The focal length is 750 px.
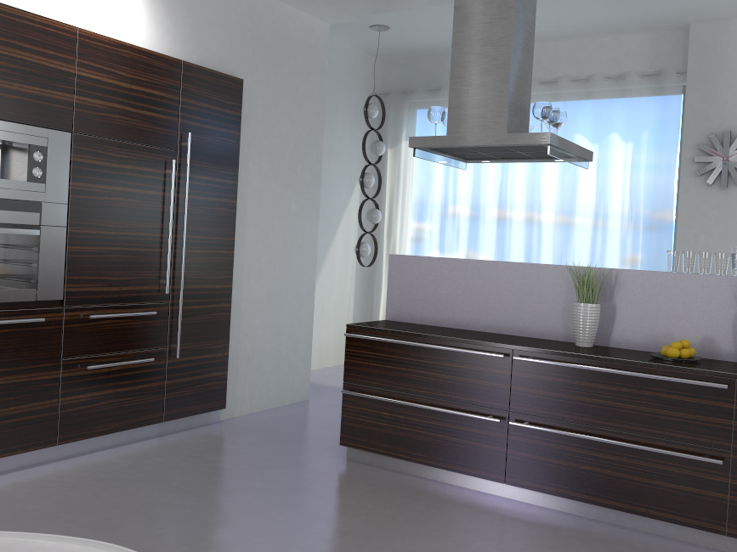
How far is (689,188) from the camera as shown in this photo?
6756 mm

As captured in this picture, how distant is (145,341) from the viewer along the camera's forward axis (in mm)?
4827

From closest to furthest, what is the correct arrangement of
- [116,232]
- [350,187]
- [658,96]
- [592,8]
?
[116,232] < [592,8] < [658,96] < [350,187]

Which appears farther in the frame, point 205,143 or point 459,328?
point 205,143

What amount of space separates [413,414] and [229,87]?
263 cm

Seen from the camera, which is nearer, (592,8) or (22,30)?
(22,30)

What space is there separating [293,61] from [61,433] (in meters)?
3.30

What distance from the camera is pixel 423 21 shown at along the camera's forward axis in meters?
7.11

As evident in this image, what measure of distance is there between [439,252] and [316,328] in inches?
61.2

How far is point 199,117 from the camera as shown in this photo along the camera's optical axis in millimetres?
5071

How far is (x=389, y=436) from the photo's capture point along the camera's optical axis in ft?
14.9

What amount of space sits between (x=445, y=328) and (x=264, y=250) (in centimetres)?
175

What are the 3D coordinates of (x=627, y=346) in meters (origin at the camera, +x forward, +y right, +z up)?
(4.26, 1.46, -0.39)

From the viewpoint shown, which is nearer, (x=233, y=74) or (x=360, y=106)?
(x=233, y=74)

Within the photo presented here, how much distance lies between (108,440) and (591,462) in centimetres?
288

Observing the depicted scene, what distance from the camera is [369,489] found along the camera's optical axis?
4.21 metres

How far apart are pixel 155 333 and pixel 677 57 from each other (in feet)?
17.3

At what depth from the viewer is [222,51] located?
208 inches

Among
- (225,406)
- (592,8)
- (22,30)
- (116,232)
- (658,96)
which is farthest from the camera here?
(658,96)

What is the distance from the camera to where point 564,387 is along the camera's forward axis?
398 centimetres

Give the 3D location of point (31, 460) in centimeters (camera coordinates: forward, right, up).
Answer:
(426, -190, -104)

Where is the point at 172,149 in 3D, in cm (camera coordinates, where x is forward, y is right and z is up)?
(490, -128, 83)

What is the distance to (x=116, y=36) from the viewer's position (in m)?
4.53
